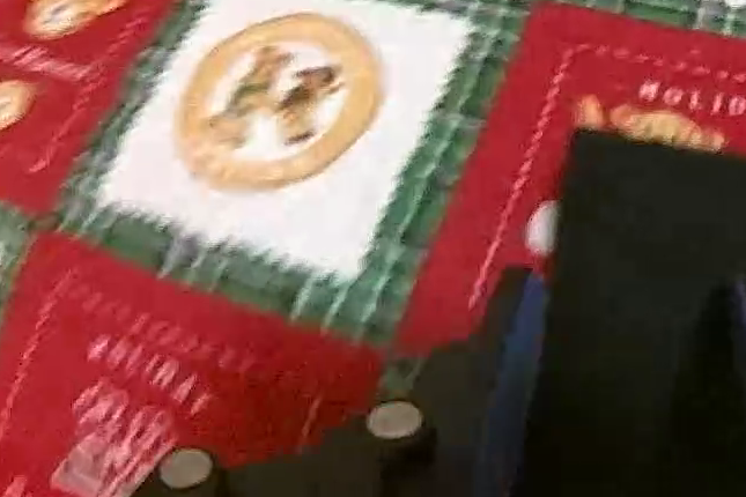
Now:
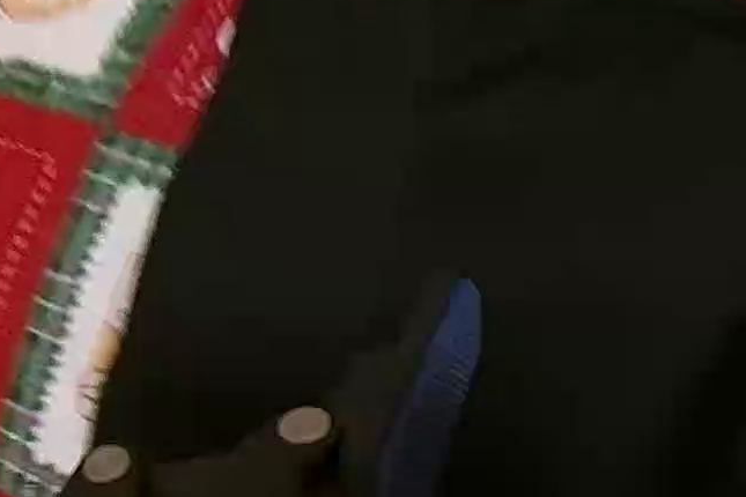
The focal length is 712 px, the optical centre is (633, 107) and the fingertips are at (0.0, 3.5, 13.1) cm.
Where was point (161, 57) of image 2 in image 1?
[445, 252]
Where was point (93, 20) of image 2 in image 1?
[336, 194]
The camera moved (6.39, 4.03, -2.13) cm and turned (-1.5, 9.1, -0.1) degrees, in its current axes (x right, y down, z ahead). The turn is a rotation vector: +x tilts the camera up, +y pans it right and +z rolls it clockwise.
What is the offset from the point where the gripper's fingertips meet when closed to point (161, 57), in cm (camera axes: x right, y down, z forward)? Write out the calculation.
In image 1: (445, 252)
Lens distortion: too large to triangulate
Depth by eye ≈ 15.7 cm
Right of the camera ≈ -12.4 cm
Down from the camera ≈ -1.3 cm
Offset = (right, down, depth) - fingertips = (-12.4, -1.3, 15.7) - (0.0, 3.5, 13.1) = (-12.4, -4.8, 2.6) cm
If I closed now, would that point be between the fingertips? no
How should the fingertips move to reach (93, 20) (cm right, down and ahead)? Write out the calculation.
In image 1: (336, 194)
Lens distortion: too large to triangulate
Depth by eye ≈ 15.6 cm
Right of the camera ≈ -15.2 cm
Down from the camera ≈ -2.5 cm
Offset = (right, down, depth) - fingertips = (-15.2, -2.5, 15.6) - (0.0, 3.5, 13.1) = (-15.2, -6.0, 2.5) cm
If I closed now, would that point be between the fingertips? no
